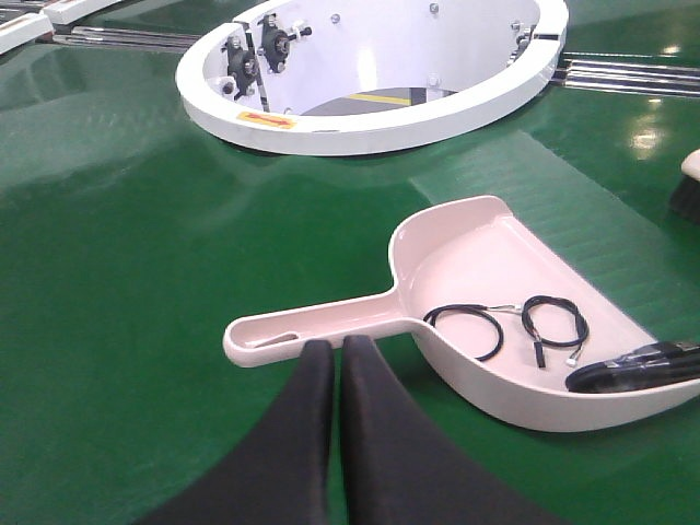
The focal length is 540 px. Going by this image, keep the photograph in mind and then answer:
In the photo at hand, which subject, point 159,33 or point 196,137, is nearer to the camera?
point 196,137

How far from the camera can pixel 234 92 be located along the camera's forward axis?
934 millimetres

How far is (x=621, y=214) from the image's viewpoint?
500 mm

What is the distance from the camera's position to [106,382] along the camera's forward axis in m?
0.427

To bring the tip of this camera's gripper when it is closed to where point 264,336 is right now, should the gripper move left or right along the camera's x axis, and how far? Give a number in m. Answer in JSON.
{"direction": "left", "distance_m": 0.042}

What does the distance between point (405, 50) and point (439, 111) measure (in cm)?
55.7

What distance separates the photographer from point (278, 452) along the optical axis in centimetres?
7.3

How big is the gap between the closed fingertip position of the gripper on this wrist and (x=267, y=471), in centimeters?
5.3

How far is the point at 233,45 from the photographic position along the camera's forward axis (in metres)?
0.927

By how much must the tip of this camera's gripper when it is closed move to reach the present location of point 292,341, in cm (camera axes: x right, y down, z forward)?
(-2.4, 2.9, 20.0)

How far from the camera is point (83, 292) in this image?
20.23 inches

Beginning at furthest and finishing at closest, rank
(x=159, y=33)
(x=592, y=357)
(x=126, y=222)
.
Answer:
(x=159, y=33) > (x=126, y=222) > (x=592, y=357)

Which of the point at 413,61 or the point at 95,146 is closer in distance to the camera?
the point at 95,146

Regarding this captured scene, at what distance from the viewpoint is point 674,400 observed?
335 mm

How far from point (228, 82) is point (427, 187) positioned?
48.2 centimetres

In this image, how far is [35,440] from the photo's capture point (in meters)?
0.395

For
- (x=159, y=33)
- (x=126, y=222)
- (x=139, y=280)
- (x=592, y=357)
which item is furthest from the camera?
(x=159, y=33)

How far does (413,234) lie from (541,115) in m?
0.305

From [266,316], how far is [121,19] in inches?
44.23

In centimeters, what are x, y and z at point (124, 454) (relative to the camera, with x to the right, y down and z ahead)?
(-14.4, 14.6, 37.7)

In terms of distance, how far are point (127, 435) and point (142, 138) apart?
0.466m

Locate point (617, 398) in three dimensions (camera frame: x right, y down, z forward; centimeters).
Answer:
(16.3, 9.0, 31.2)

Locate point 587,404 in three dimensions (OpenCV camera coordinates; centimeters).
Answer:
(14.6, 9.3, 31.3)

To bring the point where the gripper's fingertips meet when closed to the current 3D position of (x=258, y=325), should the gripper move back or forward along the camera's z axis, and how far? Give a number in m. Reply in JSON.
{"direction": "forward", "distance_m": 0.211}

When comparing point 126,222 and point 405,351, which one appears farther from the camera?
point 126,222

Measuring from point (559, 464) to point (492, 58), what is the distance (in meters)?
0.824

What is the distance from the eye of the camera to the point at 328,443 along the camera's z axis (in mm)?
76
